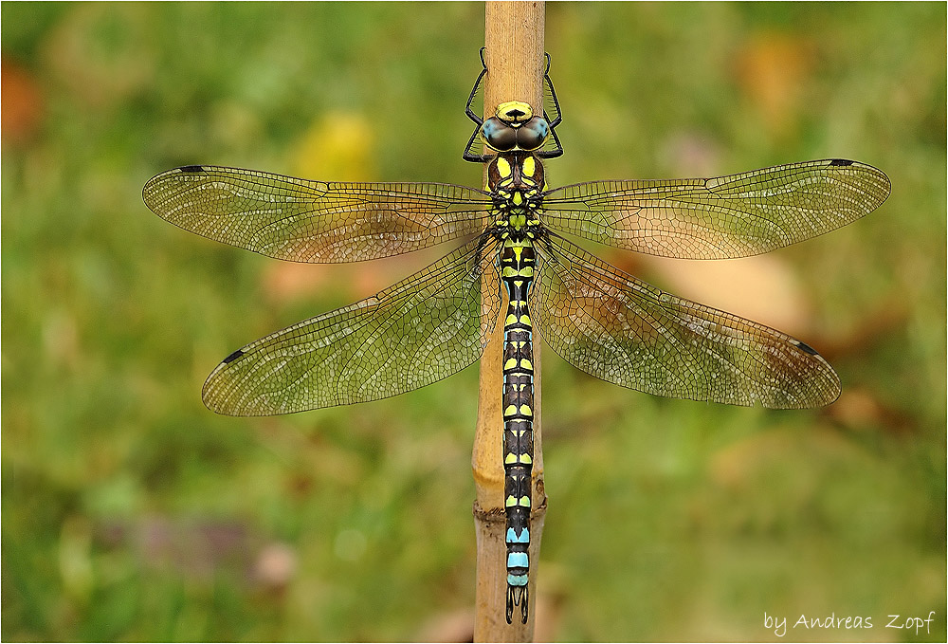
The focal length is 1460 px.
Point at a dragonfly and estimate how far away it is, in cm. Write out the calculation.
Pixel: (530, 283)
Opposite edges: (160, 214), (888, 192)
Size in pixels = √((888 − 160)² + (214 − 192)²) = 728 px
True size ≈ 10.0 cm
Depth = focal length × true size ÷ size in pixels = 1460 × 10.0 ÷ 728 = 20.1 cm
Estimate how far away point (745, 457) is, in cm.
24.8
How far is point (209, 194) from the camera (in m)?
0.199
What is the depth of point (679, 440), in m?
0.253
